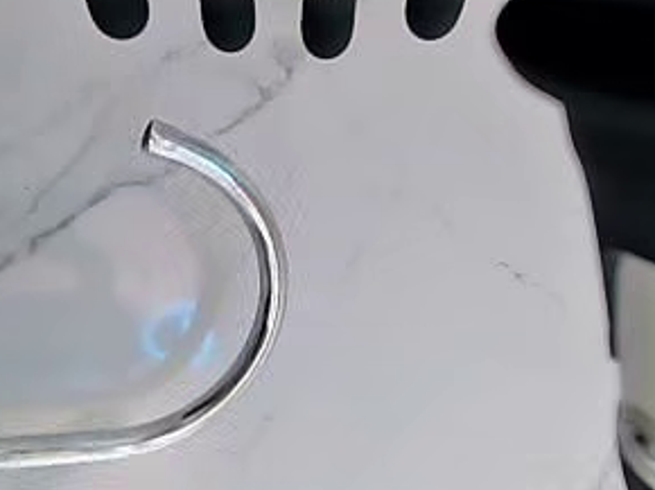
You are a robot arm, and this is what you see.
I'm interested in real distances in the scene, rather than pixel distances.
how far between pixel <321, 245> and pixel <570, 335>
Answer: 27.5cm
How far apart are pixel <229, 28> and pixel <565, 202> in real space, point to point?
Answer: 59.4cm
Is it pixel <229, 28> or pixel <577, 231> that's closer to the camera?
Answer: Pixel <229, 28>
